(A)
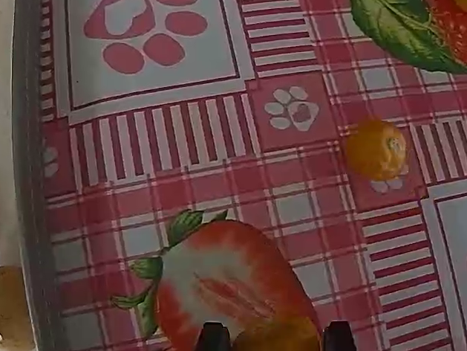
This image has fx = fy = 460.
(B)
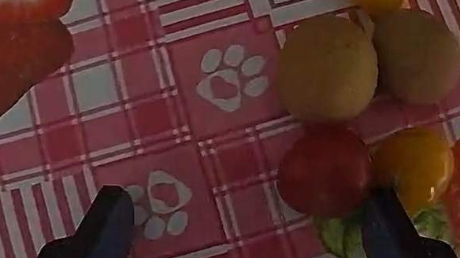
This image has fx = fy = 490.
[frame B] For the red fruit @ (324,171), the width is 0.023 m.
